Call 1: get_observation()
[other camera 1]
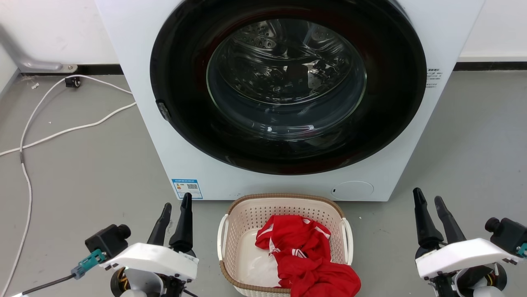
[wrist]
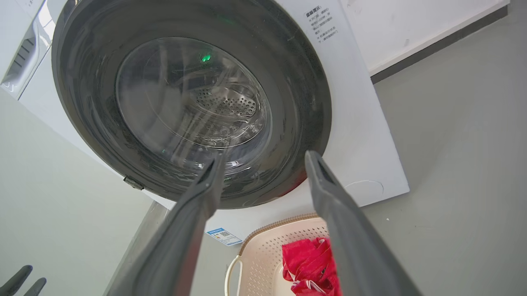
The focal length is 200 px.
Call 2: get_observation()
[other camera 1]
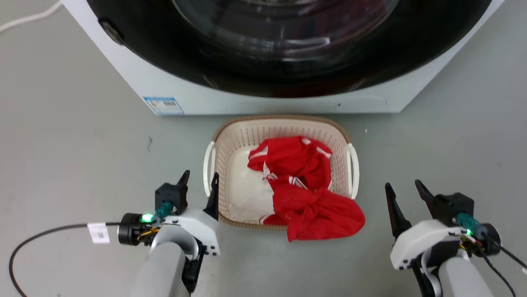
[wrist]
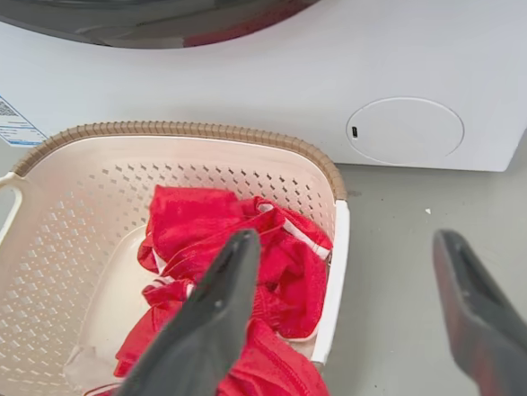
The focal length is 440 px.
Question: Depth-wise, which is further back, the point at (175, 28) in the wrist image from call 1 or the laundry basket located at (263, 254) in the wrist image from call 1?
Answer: The laundry basket located at (263, 254) in the wrist image from call 1

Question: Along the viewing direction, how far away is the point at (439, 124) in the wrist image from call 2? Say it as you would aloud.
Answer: Forty-two centimetres

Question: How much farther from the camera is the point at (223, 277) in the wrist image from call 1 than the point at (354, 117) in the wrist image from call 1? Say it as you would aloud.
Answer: Thirty-four centimetres

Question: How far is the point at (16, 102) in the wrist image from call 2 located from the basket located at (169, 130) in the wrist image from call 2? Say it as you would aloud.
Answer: Twenty-three centimetres

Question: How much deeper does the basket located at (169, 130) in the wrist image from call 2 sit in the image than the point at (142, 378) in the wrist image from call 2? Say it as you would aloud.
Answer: Thirty-six centimetres

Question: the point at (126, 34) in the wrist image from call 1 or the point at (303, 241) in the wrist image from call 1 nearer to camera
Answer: The point at (126, 34) in the wrist image from call 1

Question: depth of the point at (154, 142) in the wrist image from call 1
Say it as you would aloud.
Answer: Forty-eight centimetres

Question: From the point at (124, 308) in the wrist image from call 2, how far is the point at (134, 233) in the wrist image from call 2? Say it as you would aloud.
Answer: Nine centimetres

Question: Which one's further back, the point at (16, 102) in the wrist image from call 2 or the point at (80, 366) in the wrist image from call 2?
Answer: The point at (16, 102) in the wrist image from call 2

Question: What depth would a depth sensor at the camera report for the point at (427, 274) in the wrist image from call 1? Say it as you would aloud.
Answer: Forty-two centimetres

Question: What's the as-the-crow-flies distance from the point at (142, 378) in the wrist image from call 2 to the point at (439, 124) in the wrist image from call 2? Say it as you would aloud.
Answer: Forty centimetres

